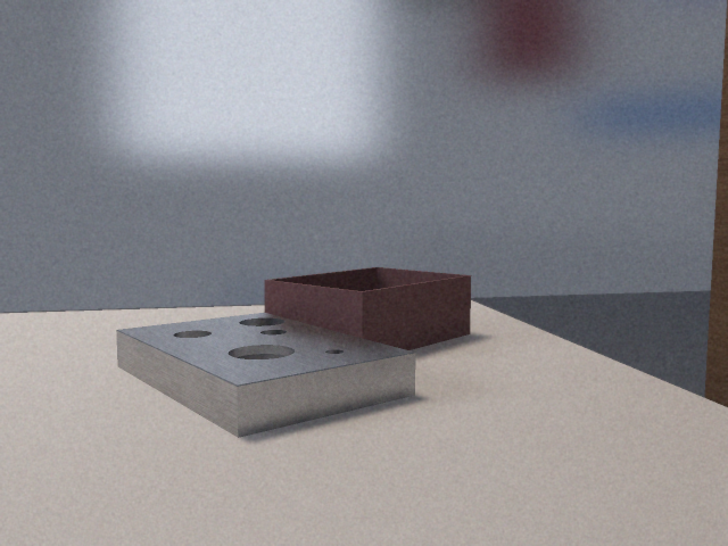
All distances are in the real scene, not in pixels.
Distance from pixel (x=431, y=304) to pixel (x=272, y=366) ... 17.7 cm
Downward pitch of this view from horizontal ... 6°
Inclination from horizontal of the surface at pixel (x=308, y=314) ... 90°
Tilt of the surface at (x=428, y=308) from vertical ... 0°
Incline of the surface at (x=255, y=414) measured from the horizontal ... 90°
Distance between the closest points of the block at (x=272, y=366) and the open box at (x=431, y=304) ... 0.6 cm
